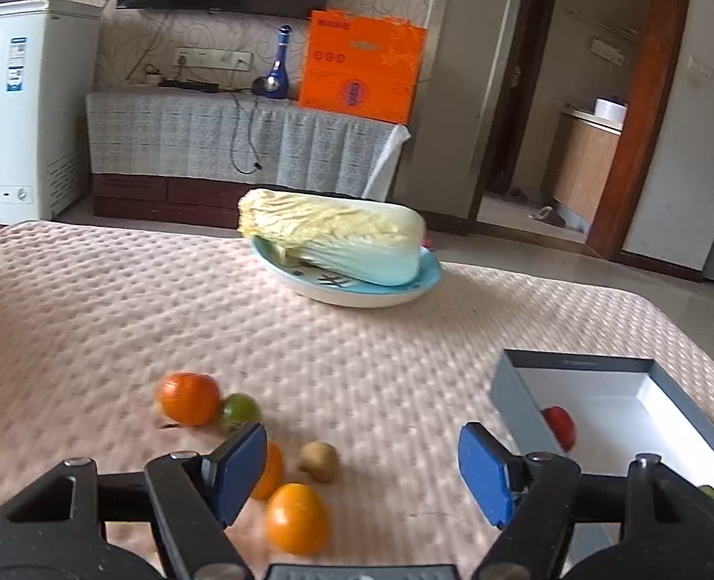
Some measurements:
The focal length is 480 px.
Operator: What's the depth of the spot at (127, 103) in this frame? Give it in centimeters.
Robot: 154.2 cm
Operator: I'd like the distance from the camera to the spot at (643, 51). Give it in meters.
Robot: 2.151 m
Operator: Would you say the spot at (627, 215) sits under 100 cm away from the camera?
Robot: No
